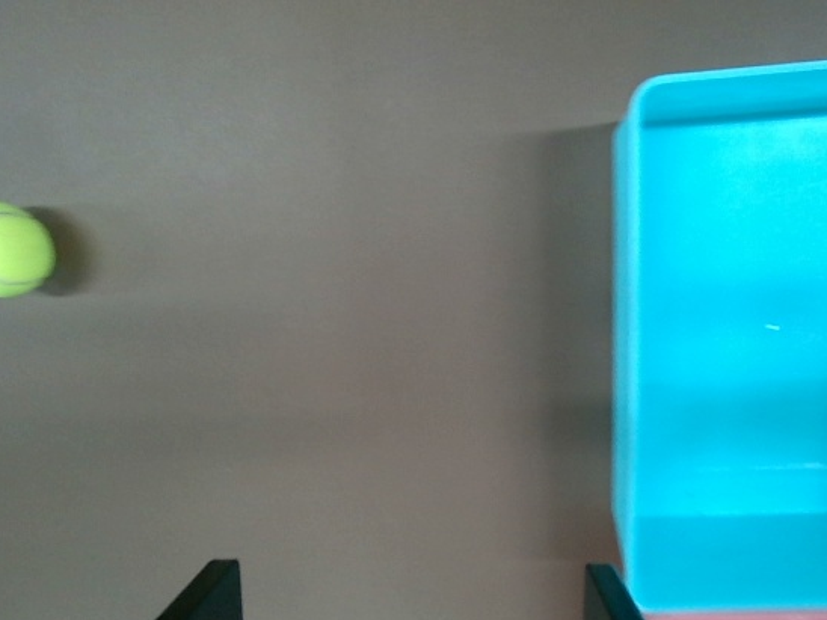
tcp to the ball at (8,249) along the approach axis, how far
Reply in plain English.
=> For the fingertips to be even with the ball at (8,249), the arm must advance 238 mm.
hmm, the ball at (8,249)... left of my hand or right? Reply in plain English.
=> To grasp the ball at (8,249), the jaws have to slide left.
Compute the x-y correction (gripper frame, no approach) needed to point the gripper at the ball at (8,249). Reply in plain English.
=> The in-plane displacement from the gripper axis to the ball at (8,249) amounts to 285 mm to the left and 110 mm up.
